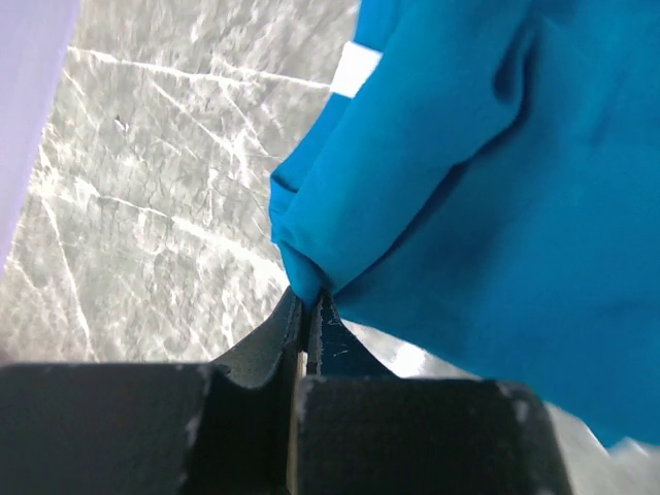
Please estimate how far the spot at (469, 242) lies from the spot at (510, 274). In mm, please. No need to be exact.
A string stretched from the spot at (469, 242) to the spot at (510, 274) would measure 23mm.

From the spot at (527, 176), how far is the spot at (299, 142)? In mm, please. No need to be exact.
distance from the spot at (527, 176) to the spot at (299, 142) is roughly 124mm

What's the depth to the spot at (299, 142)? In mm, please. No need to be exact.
Seen from the camera, the spot at (299, 142) lies at a depth of 236mm.

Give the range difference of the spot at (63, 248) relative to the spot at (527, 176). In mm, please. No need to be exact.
Taking the spot at (527, 176) as the reference, the spot at (63, 248) is farther away by 153mm.

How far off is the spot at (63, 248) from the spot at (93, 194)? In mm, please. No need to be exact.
distance from the spot at (93, 194) to the spot at (63, 248) is roughly 57mm

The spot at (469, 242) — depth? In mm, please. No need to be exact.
The camera is separated from the spot at (469, 242) by 185mm.

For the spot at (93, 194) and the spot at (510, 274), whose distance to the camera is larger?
Comparing the spot at (510, 274) and the spot at (93, 194), the more distant object is the spot at (93, 194).

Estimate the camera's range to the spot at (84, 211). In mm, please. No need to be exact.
Measured from the camera, the spot at (84, 211) is 319mm away.

